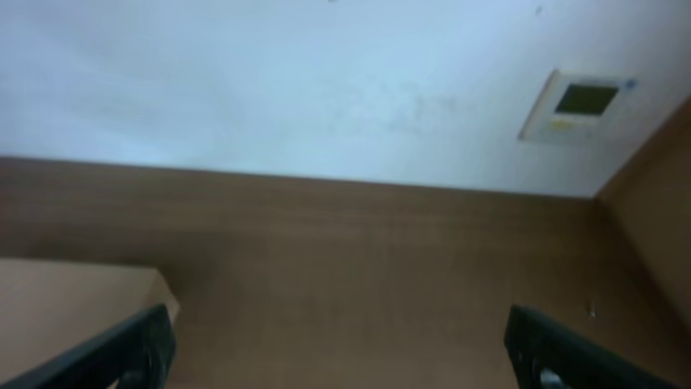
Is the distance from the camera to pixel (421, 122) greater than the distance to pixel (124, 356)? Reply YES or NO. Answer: YES.
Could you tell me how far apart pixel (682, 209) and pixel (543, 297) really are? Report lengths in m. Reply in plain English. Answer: My estimate is 0.272 metres.
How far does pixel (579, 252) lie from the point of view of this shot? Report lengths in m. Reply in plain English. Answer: About 0.616 metres from the camera.
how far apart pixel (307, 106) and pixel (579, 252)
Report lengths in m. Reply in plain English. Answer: It comes to 0.541 metres.
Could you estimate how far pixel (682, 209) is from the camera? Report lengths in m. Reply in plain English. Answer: It's 0.561 metres away.
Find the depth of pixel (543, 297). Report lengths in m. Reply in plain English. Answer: 0.547 metres from the camera.
